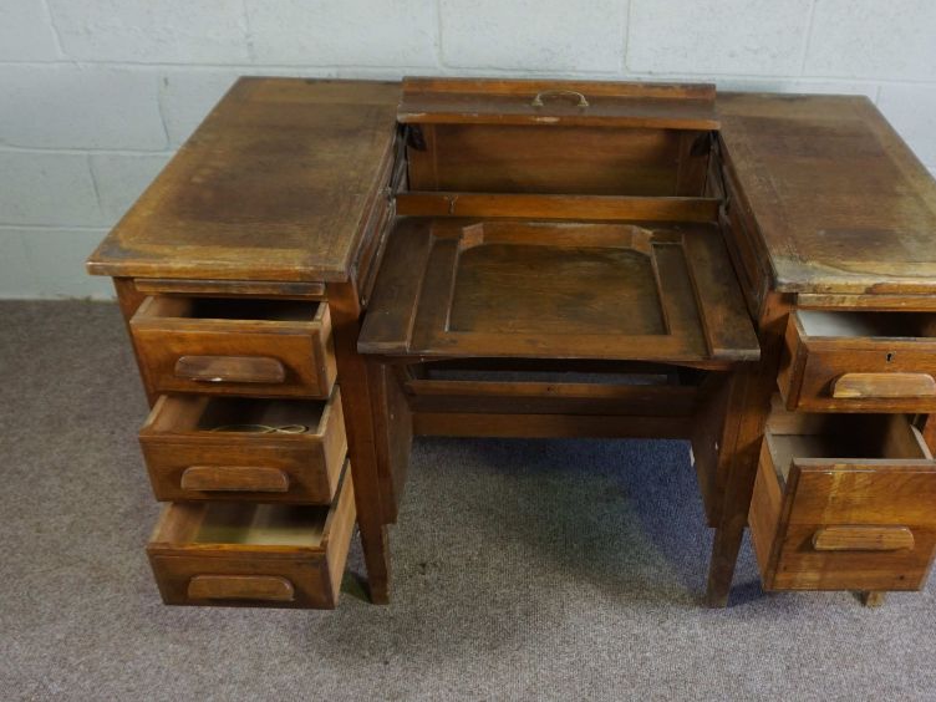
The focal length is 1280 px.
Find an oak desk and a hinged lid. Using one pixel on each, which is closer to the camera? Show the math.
Oak desk: at (548, 315), depth ≈ 222.3 cm
Hinged lid: at (559, 102), depth ≈ 258.2 cm
Compare the depths: 222.3 < 258.2
Answer: oak desk
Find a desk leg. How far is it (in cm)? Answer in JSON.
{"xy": [362, 439], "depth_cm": 220.8}
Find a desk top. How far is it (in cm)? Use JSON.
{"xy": [342, 141], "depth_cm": 239.2}
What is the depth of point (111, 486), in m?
2.651
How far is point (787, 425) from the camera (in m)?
2.469
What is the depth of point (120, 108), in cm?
289.4
